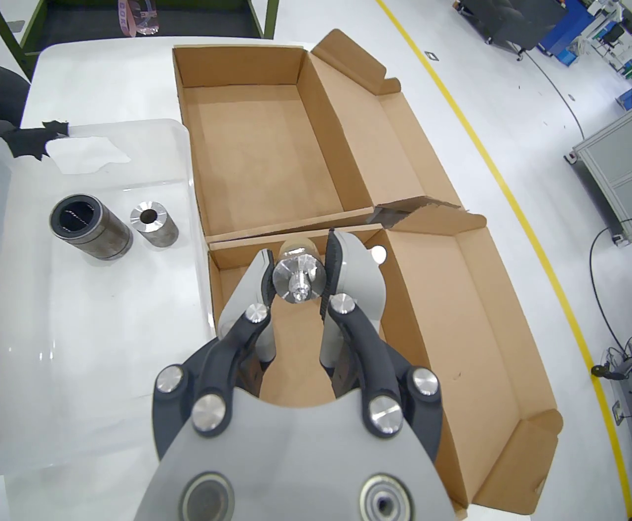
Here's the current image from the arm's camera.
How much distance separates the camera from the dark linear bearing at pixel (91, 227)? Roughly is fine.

22 centimeters

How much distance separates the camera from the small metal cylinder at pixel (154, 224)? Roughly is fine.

26 centimeters

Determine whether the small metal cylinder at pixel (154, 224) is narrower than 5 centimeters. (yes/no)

yes

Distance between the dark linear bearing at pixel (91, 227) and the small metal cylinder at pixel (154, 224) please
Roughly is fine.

6 centimeters

